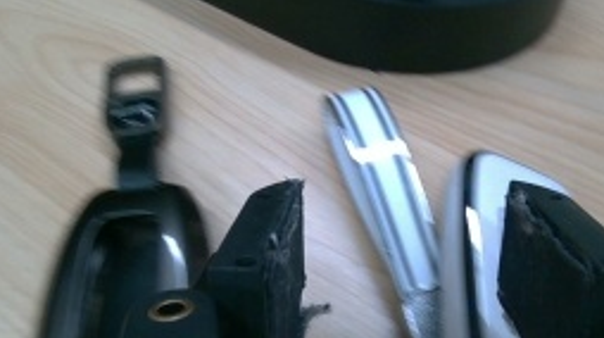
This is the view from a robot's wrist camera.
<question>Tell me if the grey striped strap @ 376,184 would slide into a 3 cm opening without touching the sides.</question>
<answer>yes</answer>
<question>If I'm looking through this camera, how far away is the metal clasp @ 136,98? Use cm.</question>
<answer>17.1 cm</answer>
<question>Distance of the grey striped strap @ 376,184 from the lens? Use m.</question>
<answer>0.143 m</answer>
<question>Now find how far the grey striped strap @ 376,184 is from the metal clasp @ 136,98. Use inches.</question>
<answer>3.5 in</answer>
